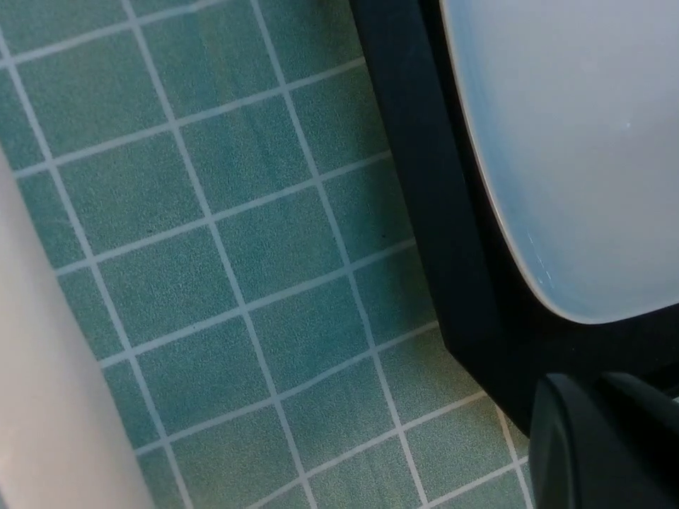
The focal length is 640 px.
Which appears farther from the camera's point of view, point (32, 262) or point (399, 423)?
point (399, 423)

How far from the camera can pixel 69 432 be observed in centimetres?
11.6

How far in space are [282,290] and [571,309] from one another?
4.90 inches

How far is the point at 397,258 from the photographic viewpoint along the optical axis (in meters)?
0.276

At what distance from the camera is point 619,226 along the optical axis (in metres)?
0.295

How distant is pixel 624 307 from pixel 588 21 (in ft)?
0.421

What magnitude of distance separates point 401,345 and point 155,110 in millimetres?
141

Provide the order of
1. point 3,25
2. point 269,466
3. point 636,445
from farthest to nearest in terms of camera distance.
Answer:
point 269,466 → point 3,25 → point 636,445

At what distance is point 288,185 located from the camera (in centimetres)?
26.3

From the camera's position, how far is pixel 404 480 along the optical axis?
28.7 centimetres

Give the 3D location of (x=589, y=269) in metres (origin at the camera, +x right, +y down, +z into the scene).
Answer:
(0.113, 0.007, 0.289)

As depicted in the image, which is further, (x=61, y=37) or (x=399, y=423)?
(x=399, y=423)

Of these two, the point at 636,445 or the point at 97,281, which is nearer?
the point at 636,445

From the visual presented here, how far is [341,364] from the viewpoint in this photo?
275 millimetres

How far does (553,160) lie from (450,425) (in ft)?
0.421

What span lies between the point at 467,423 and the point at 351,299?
0.267ft

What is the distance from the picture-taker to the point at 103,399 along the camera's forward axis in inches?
4.75

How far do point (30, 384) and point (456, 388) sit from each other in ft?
0.686

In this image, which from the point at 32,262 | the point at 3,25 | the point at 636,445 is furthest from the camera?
the point at 3,25

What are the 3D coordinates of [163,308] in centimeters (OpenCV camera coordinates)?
(-7.0, 2.2, 25.6)

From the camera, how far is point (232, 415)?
0.871 ft

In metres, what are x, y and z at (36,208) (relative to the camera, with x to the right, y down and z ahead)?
(-0.114, -0.017, 0.242)

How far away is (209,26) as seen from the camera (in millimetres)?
251
